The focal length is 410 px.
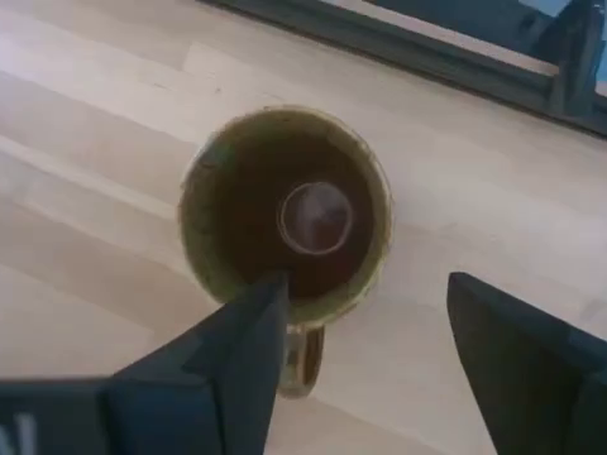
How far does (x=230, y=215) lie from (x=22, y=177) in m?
0.214

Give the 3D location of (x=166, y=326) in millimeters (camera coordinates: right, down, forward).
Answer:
(-103, 75, 321)

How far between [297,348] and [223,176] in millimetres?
95

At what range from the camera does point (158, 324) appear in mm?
322

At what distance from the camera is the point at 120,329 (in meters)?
0.328

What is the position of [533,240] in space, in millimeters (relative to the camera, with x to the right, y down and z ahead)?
(160, 9, 274)

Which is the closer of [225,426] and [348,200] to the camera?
[225,426]

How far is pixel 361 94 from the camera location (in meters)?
0.295

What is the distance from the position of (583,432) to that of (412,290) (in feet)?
0.779

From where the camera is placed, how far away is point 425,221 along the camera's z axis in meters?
0.287

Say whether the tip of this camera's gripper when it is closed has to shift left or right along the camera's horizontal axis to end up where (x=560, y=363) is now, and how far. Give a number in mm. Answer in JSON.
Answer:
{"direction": "right", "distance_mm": 19}

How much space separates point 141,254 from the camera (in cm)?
32.5

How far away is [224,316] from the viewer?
8.0cm

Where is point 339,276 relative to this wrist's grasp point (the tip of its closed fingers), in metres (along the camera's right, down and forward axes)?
(0.005, 0.014, 0.166)

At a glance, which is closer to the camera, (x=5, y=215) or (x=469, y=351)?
(x=469, y=351)

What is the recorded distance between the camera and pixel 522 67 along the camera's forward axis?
0.862 feet

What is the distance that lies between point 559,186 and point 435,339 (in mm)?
137

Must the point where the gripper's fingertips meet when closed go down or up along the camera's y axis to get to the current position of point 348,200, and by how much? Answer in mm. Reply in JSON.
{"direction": "up", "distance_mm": 38}

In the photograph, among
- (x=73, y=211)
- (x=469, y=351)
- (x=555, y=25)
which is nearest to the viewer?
(x=469, y=351)

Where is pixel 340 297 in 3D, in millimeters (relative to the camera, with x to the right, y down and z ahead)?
(18, 32, 190)

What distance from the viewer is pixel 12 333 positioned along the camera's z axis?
344mm

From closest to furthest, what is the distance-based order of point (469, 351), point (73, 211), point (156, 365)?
1. point (156, 365)
2. point (469, 351)
3. point (73, 211)

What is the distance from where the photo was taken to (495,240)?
0.913ft

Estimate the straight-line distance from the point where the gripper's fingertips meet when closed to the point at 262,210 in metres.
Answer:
0.174

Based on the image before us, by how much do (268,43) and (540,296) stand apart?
0.267 meters

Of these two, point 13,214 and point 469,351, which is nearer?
point 469,351

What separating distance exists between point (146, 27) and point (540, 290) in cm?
34.9
